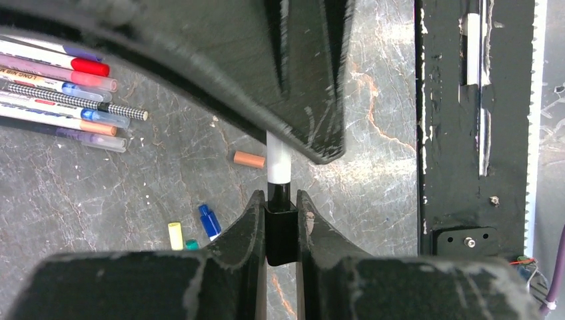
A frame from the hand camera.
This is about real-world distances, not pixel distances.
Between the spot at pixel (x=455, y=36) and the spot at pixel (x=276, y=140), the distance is 11 inches.
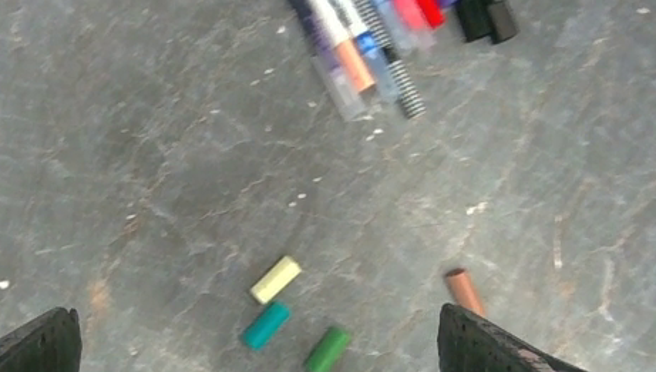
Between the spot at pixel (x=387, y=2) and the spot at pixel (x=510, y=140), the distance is 4 inches.
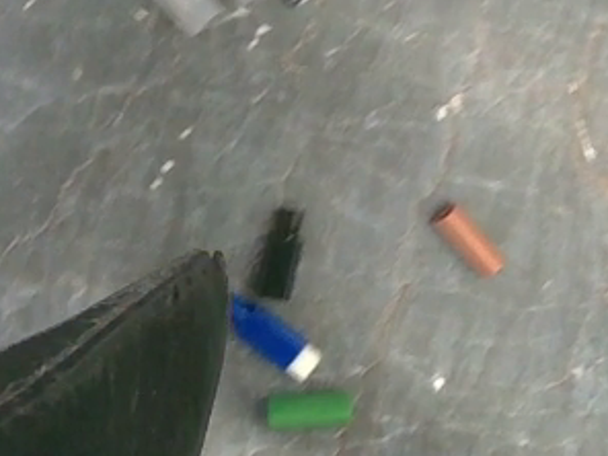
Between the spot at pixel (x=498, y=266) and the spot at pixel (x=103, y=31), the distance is 7 inches.
